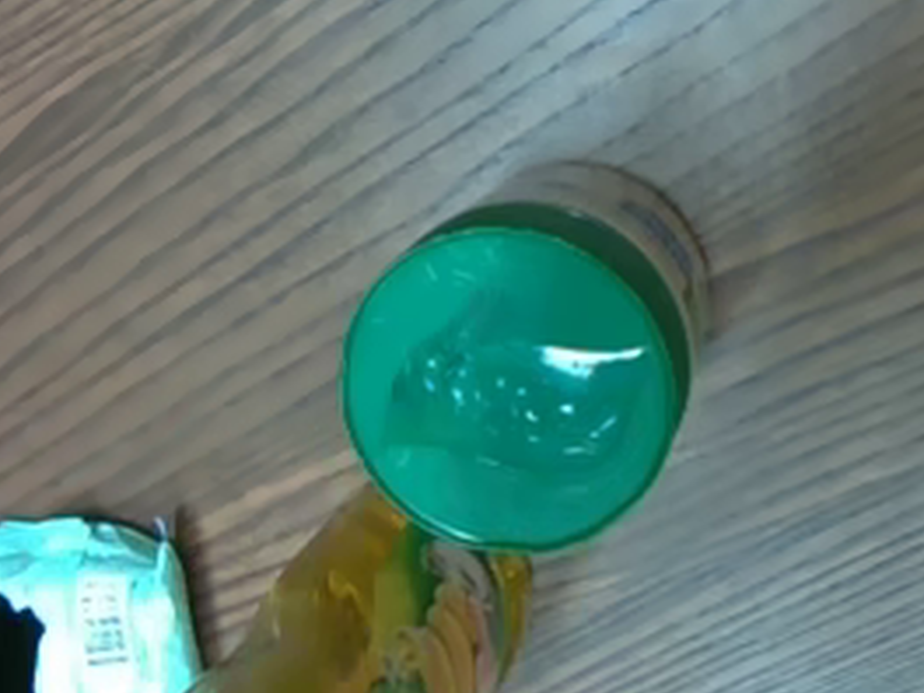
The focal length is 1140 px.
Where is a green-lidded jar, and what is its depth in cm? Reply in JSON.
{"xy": [530, 323], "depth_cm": 21.0}
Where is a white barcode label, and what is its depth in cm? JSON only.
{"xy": [103, 596], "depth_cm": 30.7}
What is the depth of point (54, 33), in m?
0.299
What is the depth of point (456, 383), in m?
0.215
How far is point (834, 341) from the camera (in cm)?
28.9
